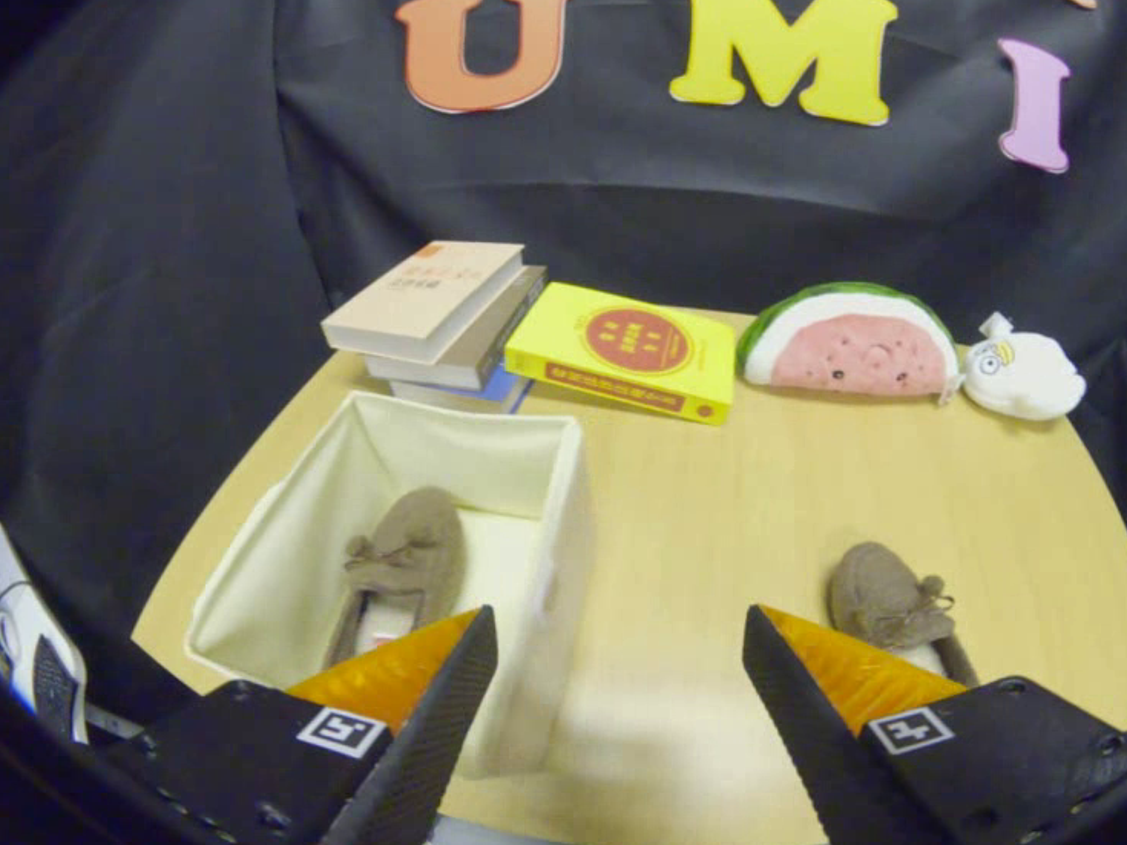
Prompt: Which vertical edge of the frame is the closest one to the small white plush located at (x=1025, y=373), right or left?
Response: Right

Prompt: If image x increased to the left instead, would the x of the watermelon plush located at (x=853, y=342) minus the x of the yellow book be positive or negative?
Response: Negative

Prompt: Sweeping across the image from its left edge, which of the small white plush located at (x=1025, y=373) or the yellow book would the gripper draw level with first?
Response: The yellow book

